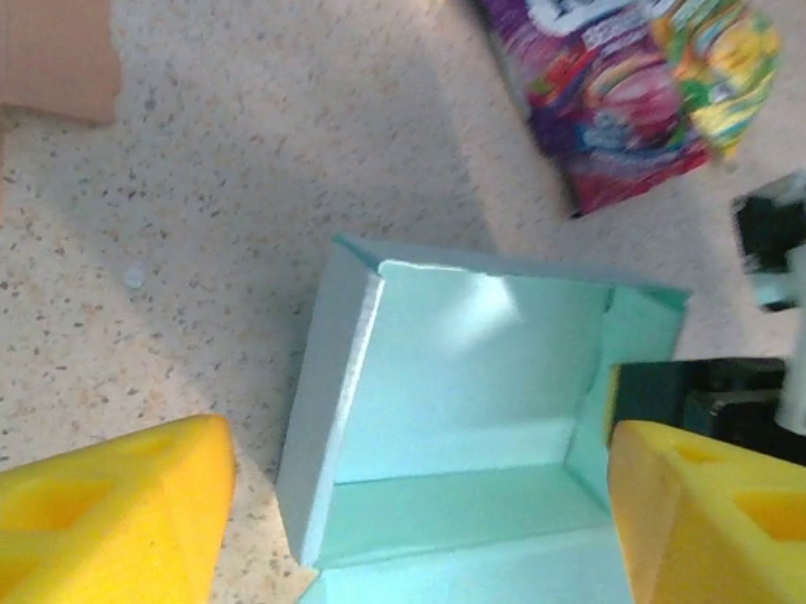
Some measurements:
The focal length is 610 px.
**Question:** Quick one: lateral offset from the jaws to the paper box at (441, 478)? Roughly is fine. Tell me briefly.
**Answer:** Approximately 1 cm to the right.

**Question:** How much more forward travel do the fingers need to be level with the paper box at (441, 478)? Roughly is fine. Tell me briefly.
**Answer:** 11 cm ahead.

**Question:** From the wrist camera's point of view, how high or low is the paper box at (441, 478) relative to the gripper's aim? Roughly is fine. Tell me briefly.
**Answer:** About 14 cm down.

